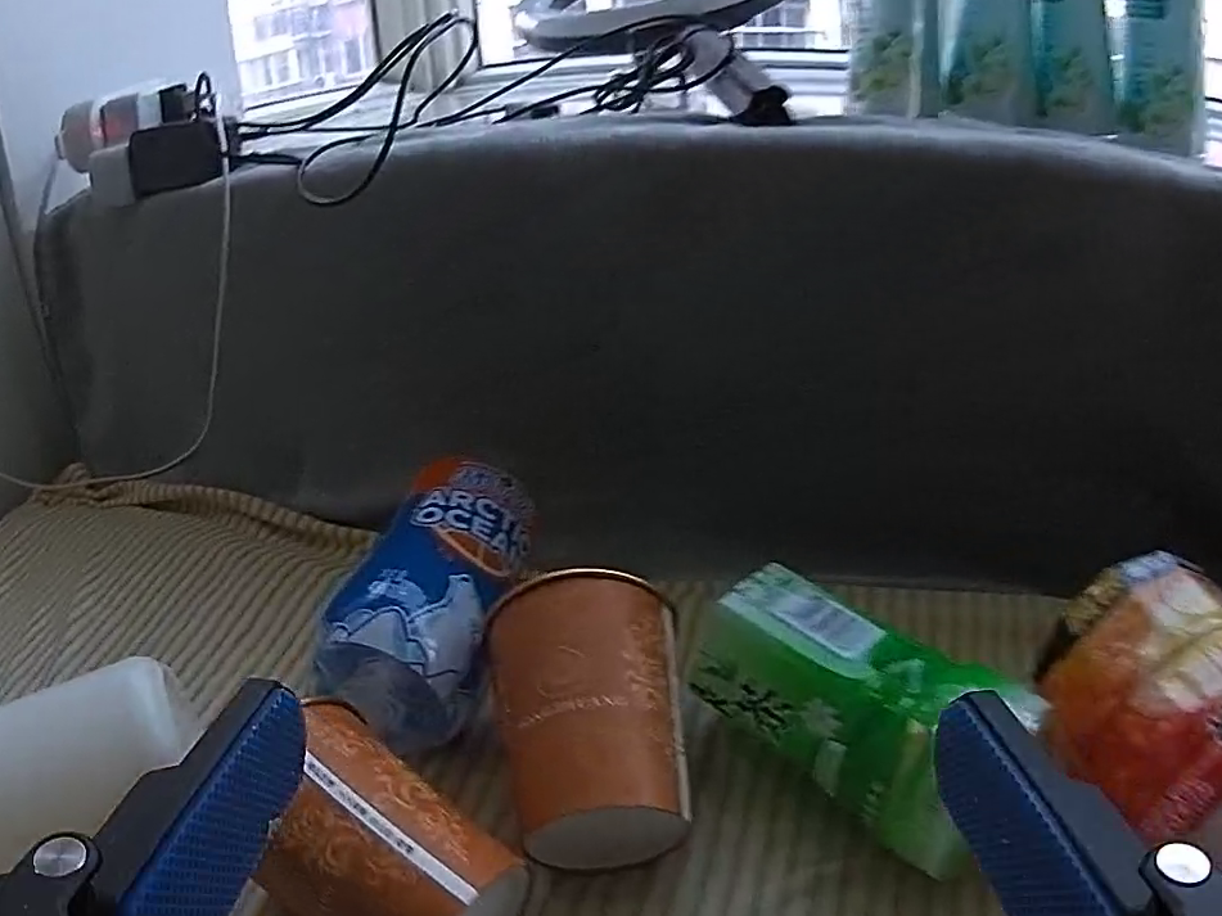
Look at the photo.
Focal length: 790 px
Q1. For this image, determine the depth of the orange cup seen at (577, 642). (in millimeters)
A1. 250 mm.

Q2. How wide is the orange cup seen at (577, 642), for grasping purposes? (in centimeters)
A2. 5.7 cm.

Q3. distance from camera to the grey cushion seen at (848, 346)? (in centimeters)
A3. 34.8 cm.

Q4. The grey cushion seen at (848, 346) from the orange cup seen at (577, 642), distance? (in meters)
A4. 0.191 m.

